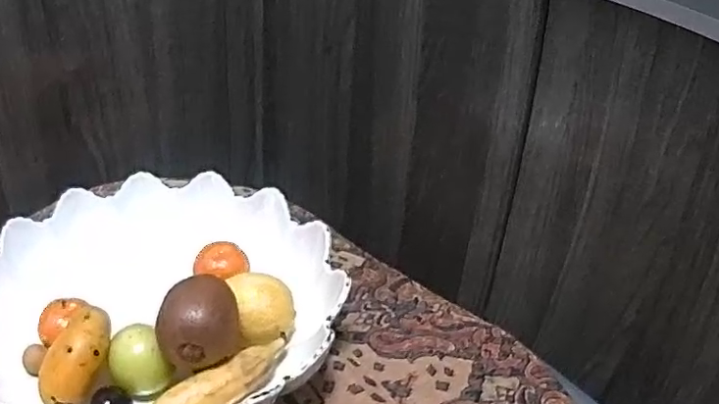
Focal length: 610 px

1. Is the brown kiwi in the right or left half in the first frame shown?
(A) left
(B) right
A
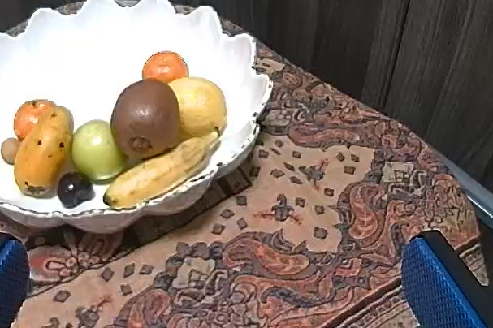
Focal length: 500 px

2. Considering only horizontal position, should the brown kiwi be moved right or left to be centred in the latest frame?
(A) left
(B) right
B
